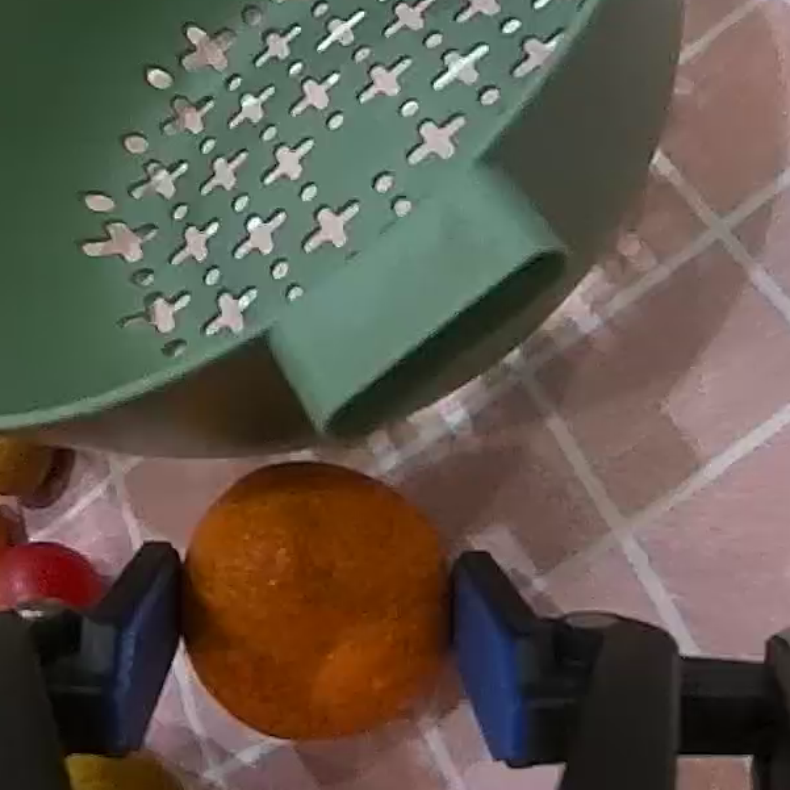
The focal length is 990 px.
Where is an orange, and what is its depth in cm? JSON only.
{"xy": [314, 598], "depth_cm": 12.9}
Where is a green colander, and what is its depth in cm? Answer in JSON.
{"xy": [200, 46], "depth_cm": 27.2}
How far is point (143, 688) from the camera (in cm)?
10.8
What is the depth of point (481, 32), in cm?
22.6
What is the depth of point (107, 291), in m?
0.246
